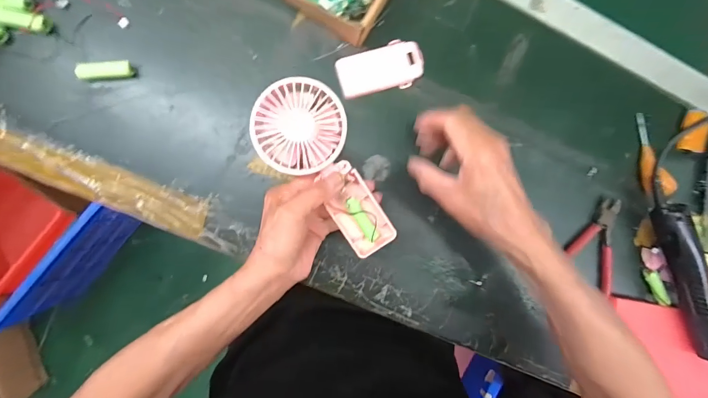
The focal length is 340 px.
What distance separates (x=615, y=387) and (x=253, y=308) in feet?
1.12

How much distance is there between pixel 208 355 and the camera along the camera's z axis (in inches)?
13.05

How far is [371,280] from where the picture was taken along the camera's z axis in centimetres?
40.5

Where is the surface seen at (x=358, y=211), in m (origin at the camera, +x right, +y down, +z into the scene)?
(0.005, 0.012, 0.341)

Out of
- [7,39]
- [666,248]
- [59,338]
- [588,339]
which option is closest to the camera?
[588,339]

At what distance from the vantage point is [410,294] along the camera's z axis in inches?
16.21

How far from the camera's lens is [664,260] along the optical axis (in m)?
0.42

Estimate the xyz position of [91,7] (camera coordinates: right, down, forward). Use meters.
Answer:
(-0.272, -0.199, 0.348)

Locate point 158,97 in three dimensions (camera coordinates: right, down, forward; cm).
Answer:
(-20.9, -10.9, 35.9)

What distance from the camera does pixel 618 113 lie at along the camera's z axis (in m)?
0.42

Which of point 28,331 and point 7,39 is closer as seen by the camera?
point 7,39

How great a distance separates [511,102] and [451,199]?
0.19 m

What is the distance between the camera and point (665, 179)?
400 millimetres

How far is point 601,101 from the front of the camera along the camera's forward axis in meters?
0.41

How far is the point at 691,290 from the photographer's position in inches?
15.94

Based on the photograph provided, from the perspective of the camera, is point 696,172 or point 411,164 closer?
point 411,164

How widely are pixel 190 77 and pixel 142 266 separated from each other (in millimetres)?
819

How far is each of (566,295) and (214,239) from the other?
355 millimetres

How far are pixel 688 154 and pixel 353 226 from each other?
1.482 feet

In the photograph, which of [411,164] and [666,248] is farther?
[666,248]

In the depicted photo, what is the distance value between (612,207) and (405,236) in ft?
0.88

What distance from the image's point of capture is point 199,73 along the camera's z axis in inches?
14.42

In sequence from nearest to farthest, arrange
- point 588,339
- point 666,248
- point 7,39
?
point 588,339
point 7,39
point 666,248
